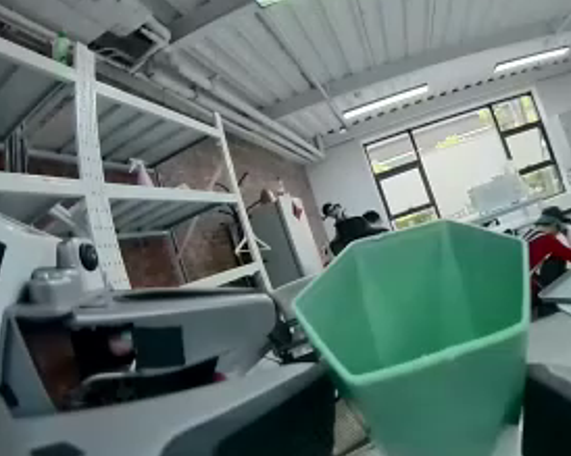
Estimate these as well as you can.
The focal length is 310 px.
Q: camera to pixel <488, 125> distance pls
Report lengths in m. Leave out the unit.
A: 4.02
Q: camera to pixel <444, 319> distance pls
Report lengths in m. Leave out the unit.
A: 0.10
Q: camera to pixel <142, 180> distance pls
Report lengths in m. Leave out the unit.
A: 1.58
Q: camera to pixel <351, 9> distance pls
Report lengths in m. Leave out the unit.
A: 2.41
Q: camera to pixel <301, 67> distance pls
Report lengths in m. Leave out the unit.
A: 3.14
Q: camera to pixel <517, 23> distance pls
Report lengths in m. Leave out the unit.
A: 2.66
